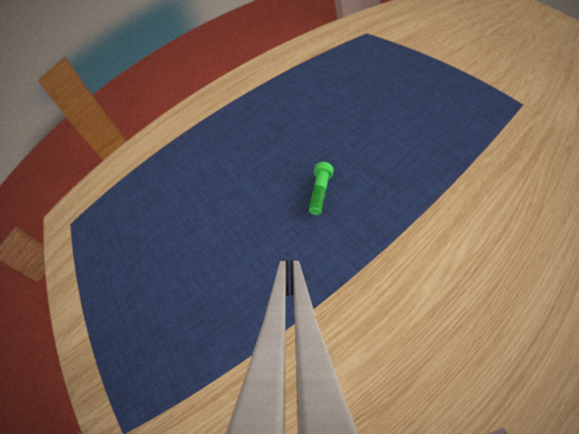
Question: please estimate depth for the bolt seen at 320,186
Answer: 26.8 cm

Question: please estimate depth for point 420,275
Answer: 21.6 cm

Question: please estimate depth for point 79,326
Answer: 25.7 cm

Question: please estimate depth for point 310,259
Answer: 24.6 cm

